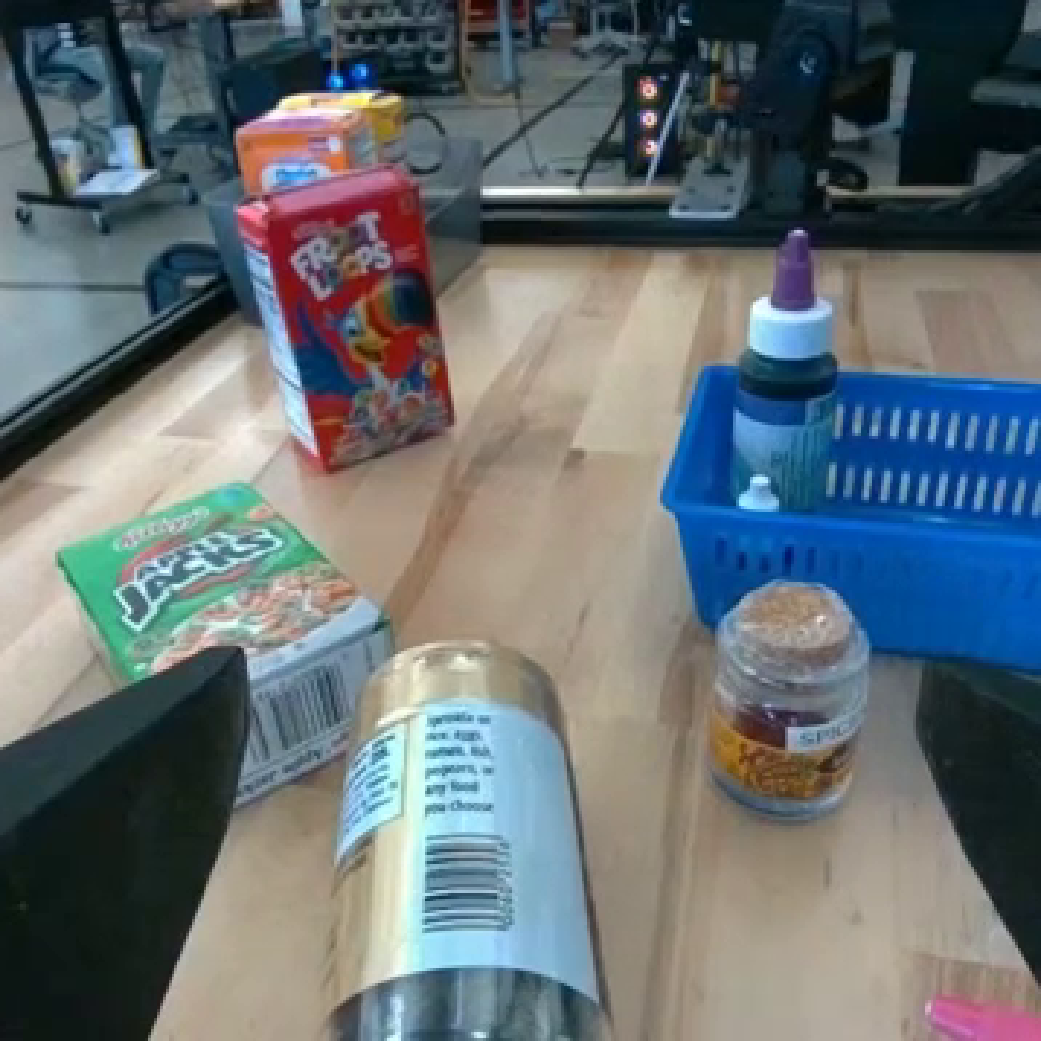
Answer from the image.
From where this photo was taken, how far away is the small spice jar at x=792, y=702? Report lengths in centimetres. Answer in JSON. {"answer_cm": 28}
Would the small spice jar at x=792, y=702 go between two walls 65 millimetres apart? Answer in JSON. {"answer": true}
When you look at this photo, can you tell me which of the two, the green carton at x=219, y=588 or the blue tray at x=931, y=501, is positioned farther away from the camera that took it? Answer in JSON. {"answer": "blue tray"}
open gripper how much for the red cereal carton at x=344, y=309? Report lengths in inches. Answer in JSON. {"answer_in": 3}
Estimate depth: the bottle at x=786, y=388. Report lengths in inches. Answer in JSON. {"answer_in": 15}
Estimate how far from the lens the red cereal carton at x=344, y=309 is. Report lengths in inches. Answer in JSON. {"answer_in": 19}
